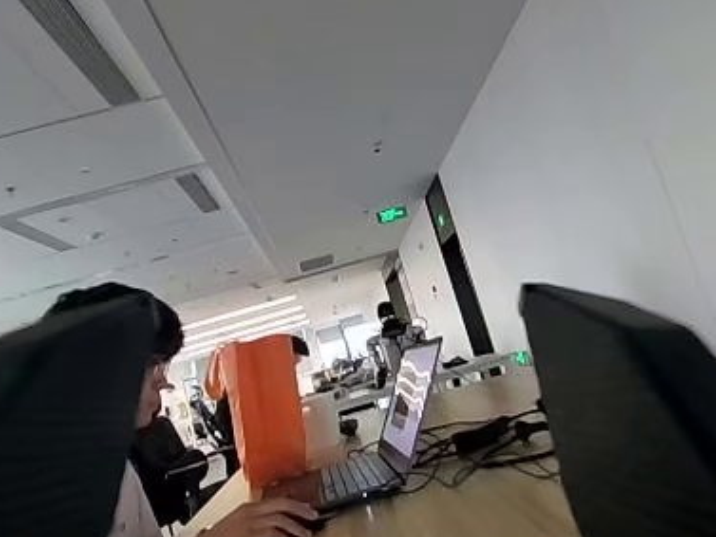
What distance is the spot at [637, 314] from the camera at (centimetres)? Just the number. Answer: 7.7
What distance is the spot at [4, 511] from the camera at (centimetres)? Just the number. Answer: 5.5
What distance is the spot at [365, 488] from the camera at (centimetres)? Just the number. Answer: 89.5
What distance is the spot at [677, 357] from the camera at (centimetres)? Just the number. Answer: 6.8
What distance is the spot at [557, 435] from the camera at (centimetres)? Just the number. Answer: 8.9
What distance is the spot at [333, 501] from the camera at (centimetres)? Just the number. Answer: 86.5
